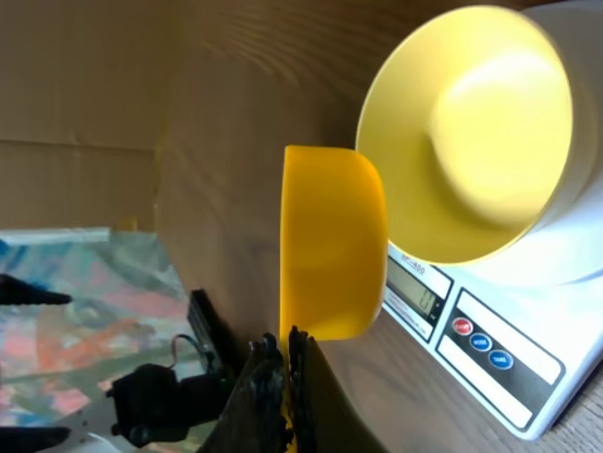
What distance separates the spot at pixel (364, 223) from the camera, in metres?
0.110 metres
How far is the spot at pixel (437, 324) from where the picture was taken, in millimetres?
283 millimetres
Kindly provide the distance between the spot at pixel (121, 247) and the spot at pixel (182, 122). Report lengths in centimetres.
40.0 centimetres
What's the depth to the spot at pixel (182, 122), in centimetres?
78.9 centimetres
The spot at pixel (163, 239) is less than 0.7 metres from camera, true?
No
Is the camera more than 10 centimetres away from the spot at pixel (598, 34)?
Yes
